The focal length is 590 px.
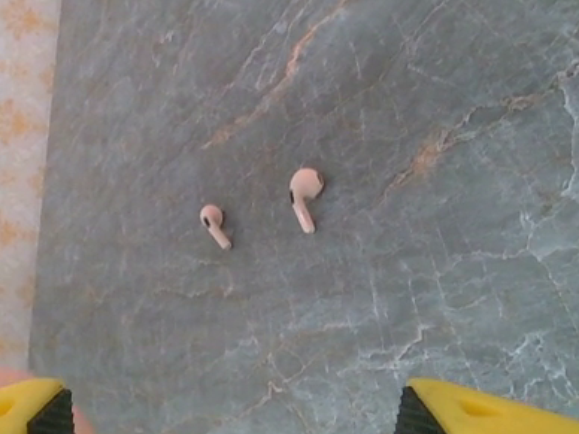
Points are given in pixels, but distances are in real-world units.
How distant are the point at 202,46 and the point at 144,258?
0.169 metres

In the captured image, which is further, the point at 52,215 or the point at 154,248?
the point at 52,215

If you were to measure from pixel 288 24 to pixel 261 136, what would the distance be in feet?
0.221

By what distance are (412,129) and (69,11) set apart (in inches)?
21.56

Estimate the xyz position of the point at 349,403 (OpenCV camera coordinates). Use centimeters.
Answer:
(2.7, 8.7, 28.0)

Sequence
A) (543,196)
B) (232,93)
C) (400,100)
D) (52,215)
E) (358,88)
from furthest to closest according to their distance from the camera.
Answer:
(52,215)
(232,93)
(358,88)
(400,100)
(543,196)

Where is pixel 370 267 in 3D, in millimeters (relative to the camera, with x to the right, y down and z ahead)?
(37, 23, 277)

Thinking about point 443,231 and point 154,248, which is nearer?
point 443,231

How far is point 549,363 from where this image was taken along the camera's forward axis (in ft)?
0.699

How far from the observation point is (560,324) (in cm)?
21.1

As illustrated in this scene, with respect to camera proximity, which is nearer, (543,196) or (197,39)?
(543,196)

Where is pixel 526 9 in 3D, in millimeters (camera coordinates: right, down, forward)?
(90, -80, 228)

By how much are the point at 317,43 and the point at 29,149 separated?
1.793 ft

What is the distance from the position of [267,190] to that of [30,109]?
52.9 centimetres

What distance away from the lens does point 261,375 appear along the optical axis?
1.087 ft

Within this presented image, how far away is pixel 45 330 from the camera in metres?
0.615

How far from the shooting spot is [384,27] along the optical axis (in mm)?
282

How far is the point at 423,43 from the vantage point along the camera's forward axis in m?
0.264

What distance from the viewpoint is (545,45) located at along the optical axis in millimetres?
222

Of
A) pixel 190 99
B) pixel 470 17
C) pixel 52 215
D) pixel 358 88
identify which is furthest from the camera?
pixel 52 215

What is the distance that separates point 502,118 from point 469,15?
4.9 cm

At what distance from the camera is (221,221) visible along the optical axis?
14.59 inches

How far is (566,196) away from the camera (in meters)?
0.213
